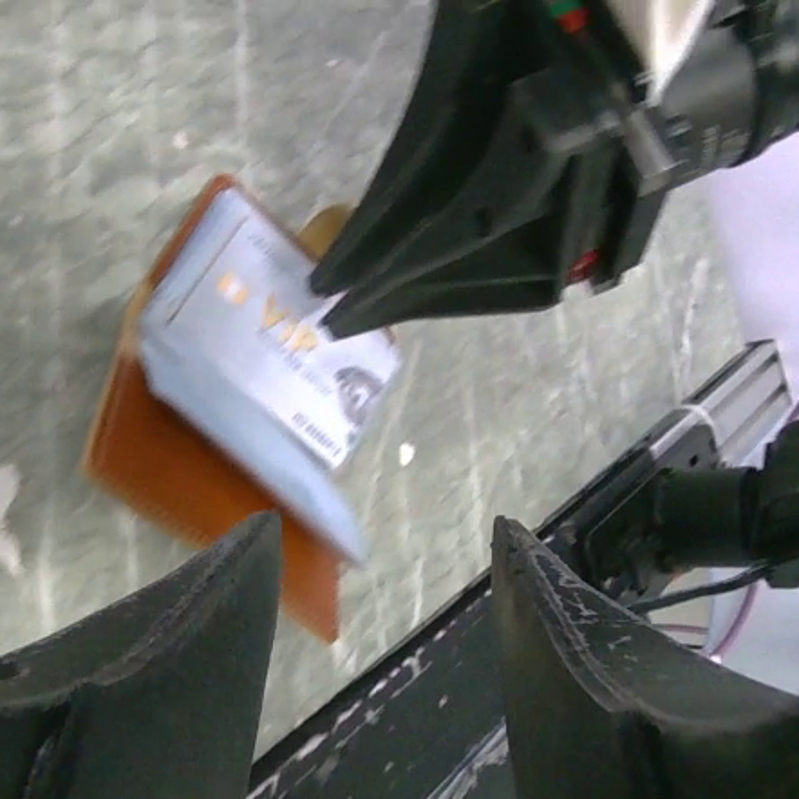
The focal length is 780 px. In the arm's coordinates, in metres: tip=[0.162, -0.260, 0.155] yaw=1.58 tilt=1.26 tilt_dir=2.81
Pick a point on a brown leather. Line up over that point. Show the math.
Brown leather: at (192, 470)
Going straight down, the gripper lands at: (67, 559)
Error right in the image ≈ 0.028 m
Error up in the image ≈ 0.030 m
Image right, in the arm's axes = (cos(yaw), sin(yaw)) = (cos(1.58), sin(1.58)) = (-0.009, 1.000)
Image up, in the arm's axes = (-sin(yaw), cos(yaw)) = (-1.000, -0.009)
Move = error right * image right + error up * image up = 0.028 * (-0.009, 1.000) + 0.030 * (-1.000, -0.009) = (-0.030, 0.028) m
Goal = tip + move = (0.162, -0.260) + (-0.030, 0.028) = (0.132, -0.232) m
Length of the move = sqrt((-0.030)^2 + 0.028^2) = 0.041 m
Lined up to begin with (within 0.02 m)? 0.041 >= 0.02, so no
